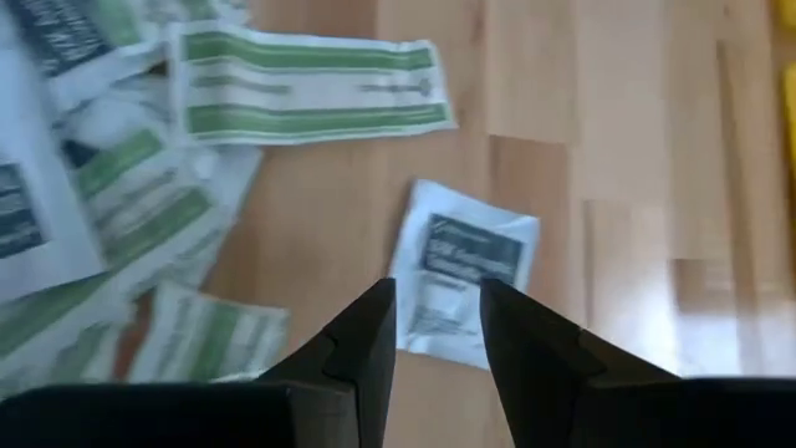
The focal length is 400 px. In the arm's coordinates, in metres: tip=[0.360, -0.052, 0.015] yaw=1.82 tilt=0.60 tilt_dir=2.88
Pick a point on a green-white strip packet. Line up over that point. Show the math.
Green-white strip packet: pixel (271, 88)
Spot straight below the gripper: (413, 292)
Error right in the picture ≈ -0.048 m
Error up in the picture ≈ 0.059 m
Picture right, in the arm's axes = (cos(yaw), sin(yaw)) = (cos(1.82), sin(1.82)) = (-0.247, 0.969)
Picture up, in the arm's axes = (-sin(yaw), cos(yaw)) = (-0.969, -0.247)
Move = error right · picture right + error up · picture up = -0.048 · (-0.247, 0.969) + 0.059 · (-0.969, -0.247) = (-0.045, -0.061) m
New position = tip + move = (0.360, -0.052) + (-0.045, -0.061) = (0.315, -0.113) m
Distance to move = √((-0.045)² + (-0.061)²) = 0.076 m
Lined up before the move (within 0.02 m)? 0.076 ≥ 0.02, so no
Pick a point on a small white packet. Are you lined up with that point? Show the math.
Small white packet: pixel (468, 240)
Spot straight below the gripper: (413, 292)
Error right in the picture ≈ 0.020 m
Error up in the picture ≈ 0.018 m
Picture right, in the arm's axes = (cos(yaw), sin(yaw)) = (cos(1.82), sin(1.82)) = (-0.247, 0.969)
Picture up, in the arm's axes = (-sin(yaw), cos(yaw)) = (-0.969, -0.247)
Move = error right · picture right + error up · picture up = 0.020 · (-0.247, 0.969) + 0.018 · (-0.969, -0.247) = (-0.022, 0.015) m
New position = tip + move = (0.360, -0.052) + (-0.022, 0.015) = (0.338, -0.037) m
Distance to move = √((-0.022)² + 0.015²) = 0.027 m
Lined up (within 0.02 m)? 0.027 ≥ 0.02, so no
